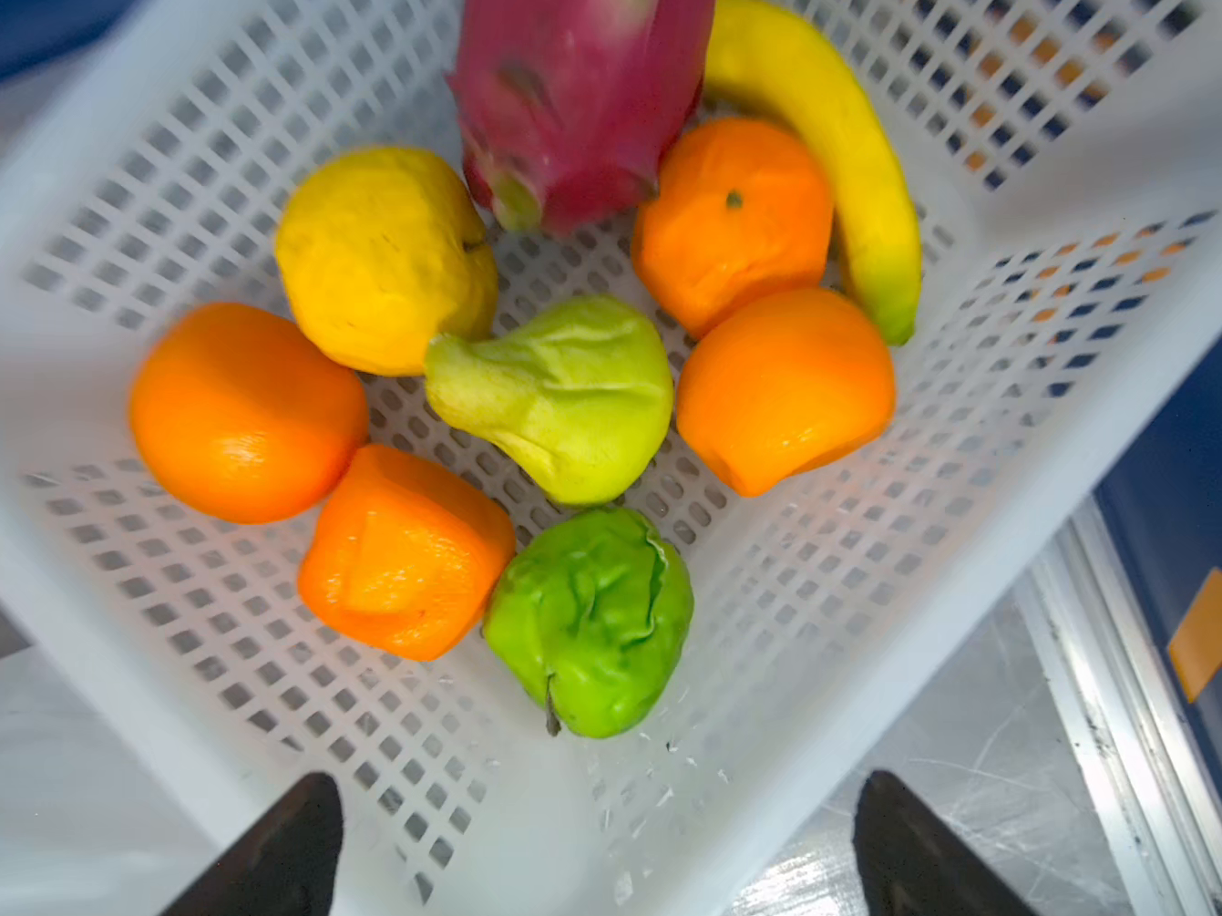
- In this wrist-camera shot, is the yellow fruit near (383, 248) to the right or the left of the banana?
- Left.
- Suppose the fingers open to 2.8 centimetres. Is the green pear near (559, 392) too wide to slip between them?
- Yes.
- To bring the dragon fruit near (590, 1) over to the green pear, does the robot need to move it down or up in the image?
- Down.
